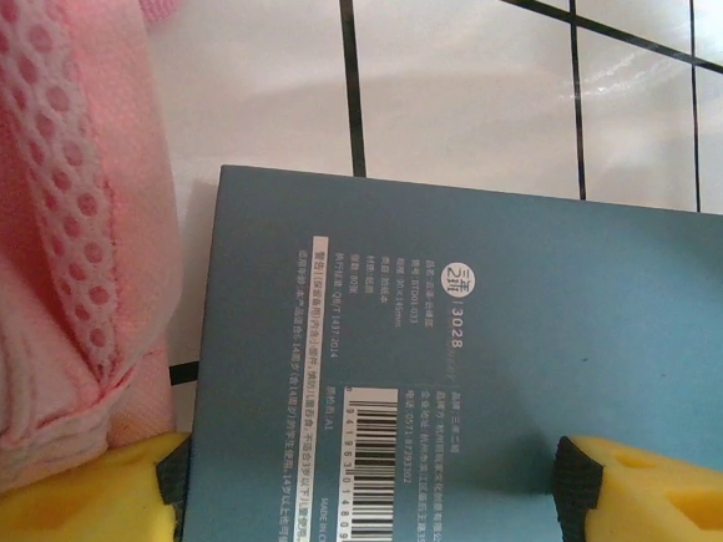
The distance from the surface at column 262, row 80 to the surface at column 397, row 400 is 0.076 metres.
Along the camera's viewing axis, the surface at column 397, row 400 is 0.091 metres out.
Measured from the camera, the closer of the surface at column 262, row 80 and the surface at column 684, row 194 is the surface at column 262, row 80.
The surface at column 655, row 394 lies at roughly 0.101 metres from the camera.
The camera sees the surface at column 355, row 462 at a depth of 0.089 metres.
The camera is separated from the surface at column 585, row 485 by 0.081 metres.
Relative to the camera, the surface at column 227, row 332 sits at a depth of 0.091 metres.
